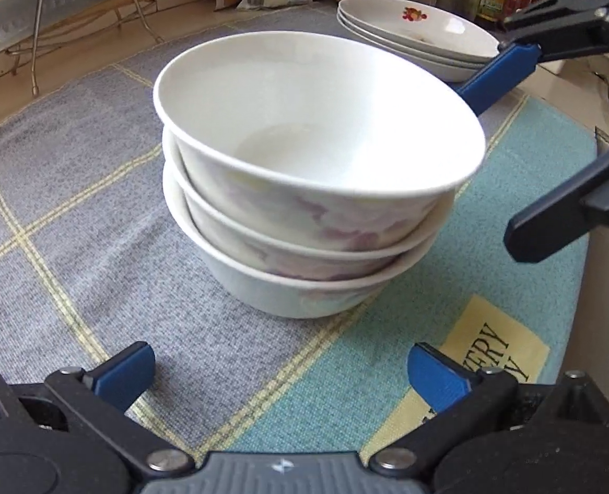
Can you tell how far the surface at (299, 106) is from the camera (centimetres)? 16.7
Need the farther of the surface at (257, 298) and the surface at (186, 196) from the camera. surface at (257, 298)
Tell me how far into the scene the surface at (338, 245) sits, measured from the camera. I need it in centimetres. 10.4
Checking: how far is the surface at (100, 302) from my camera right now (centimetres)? 15.8
